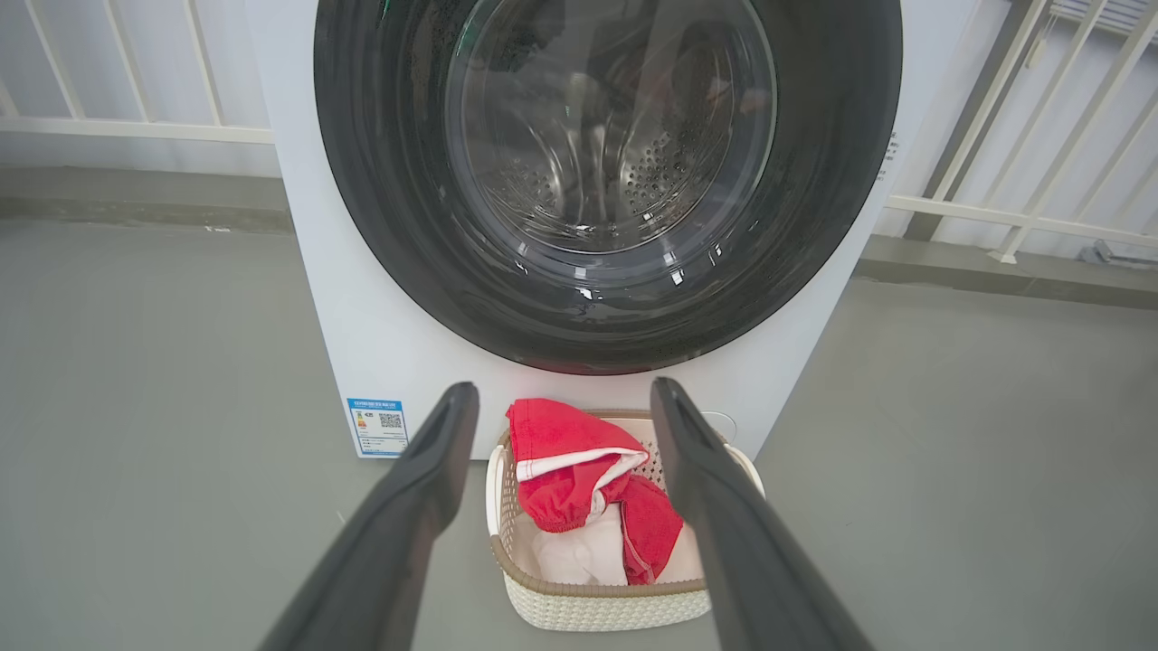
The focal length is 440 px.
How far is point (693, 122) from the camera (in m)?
0.424
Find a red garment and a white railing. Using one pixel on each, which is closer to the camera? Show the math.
Red garment: at (576, 453), depth ≈ 50.5 cm
White railing: at (979, 202), depth ≈ 132.2 cm
Compare the depths: 50.5 < 132.2
Closer to the camera: red garment
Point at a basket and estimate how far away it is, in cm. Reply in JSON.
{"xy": [556, 611], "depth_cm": 47.3}
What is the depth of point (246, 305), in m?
0.777
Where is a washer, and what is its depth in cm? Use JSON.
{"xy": [677, 125], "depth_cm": 42.4}
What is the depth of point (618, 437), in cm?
52.7
